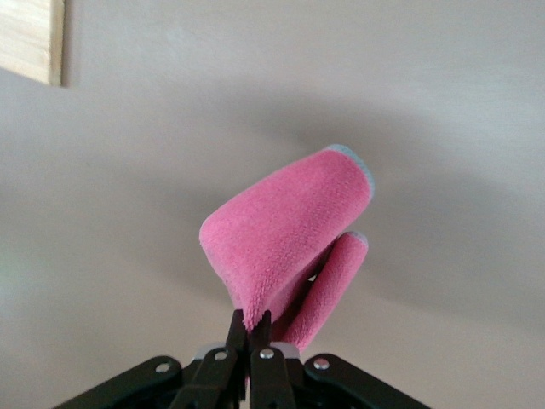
Say whether the surface at x=61, y=250 is located less than 100 cm from the camera that shot this. True or false?
True.

Along the viewing direction, how far away is the cloth at pixel x=281, y=231?
The depth is 18.3 cm.

Do you think the surface at x=456, y=298 or the surface at x=185, y=141 is closer to the camera?
Pretty sure it's the surface at x=456, y=298.

Need depth of the surface at x=346, y=137 from the camera.
30.8 cm, roughly.

